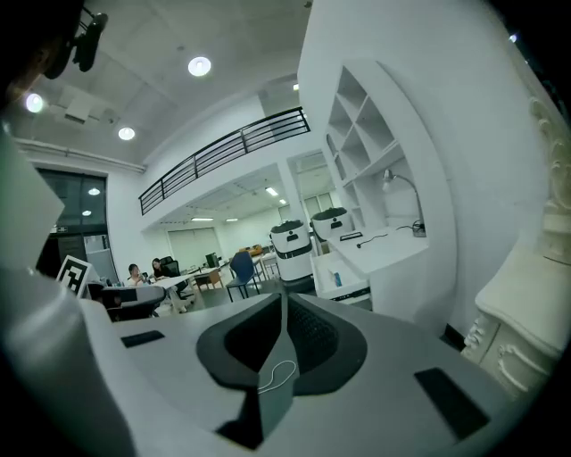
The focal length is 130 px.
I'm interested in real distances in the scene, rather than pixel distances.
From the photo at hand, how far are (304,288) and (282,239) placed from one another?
77.6cm

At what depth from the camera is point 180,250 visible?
15.938 feet

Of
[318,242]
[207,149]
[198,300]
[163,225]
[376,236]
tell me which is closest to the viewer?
[376,236]

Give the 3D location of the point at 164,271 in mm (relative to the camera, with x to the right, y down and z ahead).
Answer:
(-2821, 1030, 2473)

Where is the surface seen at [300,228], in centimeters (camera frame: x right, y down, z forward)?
(22.3, 1.3, 191.6)

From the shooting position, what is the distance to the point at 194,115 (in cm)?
277.8

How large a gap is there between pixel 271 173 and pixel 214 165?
1.50 m

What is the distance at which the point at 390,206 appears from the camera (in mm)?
1002

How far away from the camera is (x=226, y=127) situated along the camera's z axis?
295.1cm

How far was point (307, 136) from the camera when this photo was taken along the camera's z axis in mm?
2426

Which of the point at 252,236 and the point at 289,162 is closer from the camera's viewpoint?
the point at 289,162

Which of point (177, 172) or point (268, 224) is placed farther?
point (268, 224)

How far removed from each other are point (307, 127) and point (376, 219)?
2.58m

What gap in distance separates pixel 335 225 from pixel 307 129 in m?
2.26

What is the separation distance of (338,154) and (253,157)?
2026 mm

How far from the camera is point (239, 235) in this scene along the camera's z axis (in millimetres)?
6172

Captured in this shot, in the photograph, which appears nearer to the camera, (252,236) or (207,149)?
(207,149)

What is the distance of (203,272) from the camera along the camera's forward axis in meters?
3.12

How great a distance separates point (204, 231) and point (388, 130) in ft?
22.44

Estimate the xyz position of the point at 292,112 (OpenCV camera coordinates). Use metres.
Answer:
(0.179, -2.727, 2.594)

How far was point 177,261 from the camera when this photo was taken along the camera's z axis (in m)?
2.72

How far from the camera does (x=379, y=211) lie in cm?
108.9

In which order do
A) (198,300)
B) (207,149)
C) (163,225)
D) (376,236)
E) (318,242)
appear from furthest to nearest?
(163,225) > (207,149) > (198,300) > (318,242) > (376,236)
